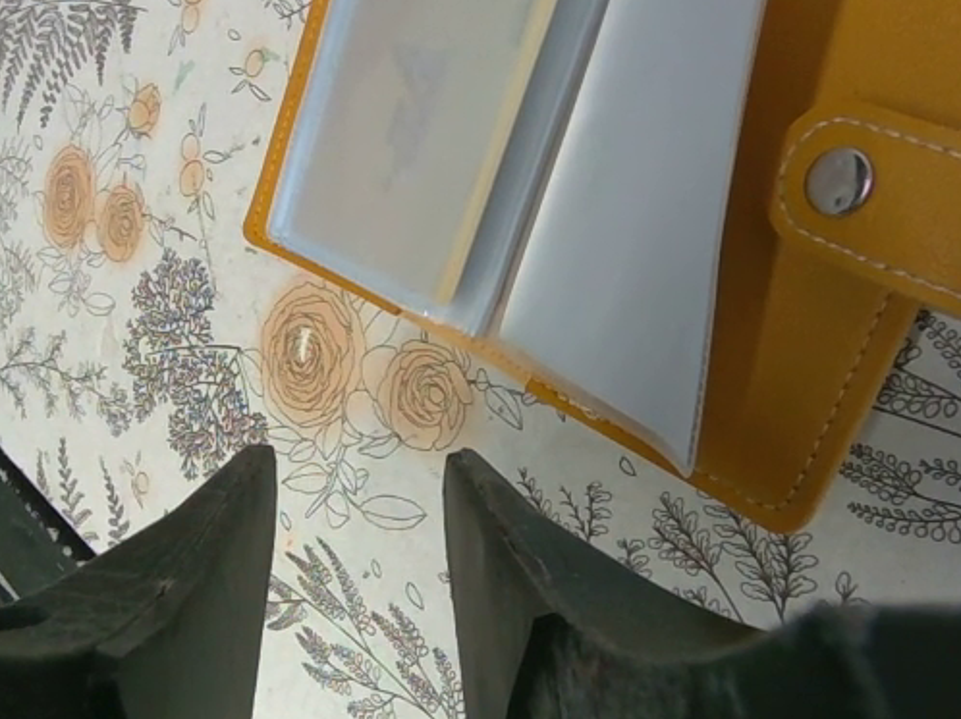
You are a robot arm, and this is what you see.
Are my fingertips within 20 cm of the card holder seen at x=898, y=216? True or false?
true
